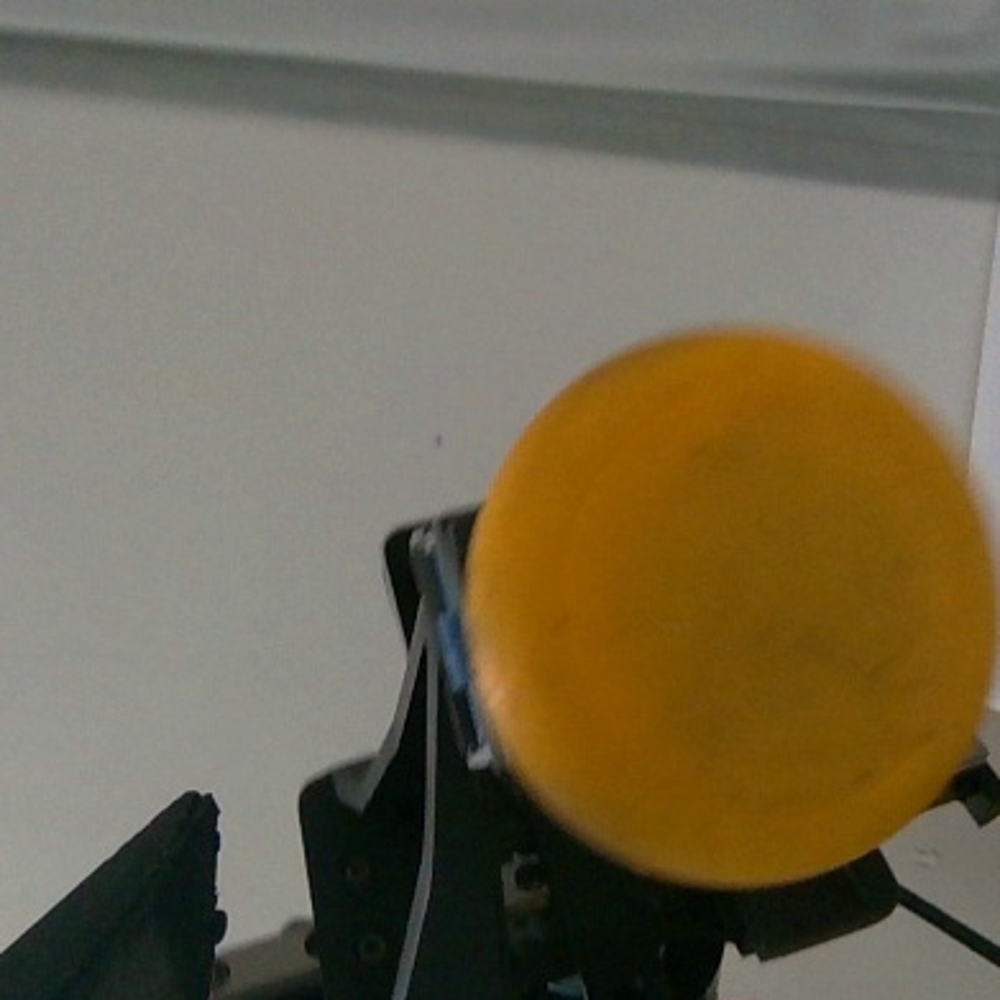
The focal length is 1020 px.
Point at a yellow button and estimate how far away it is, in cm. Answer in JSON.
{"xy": [732, 592], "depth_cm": 7.5}
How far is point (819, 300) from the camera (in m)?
0.793
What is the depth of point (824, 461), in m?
0.075
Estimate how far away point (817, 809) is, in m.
0.079
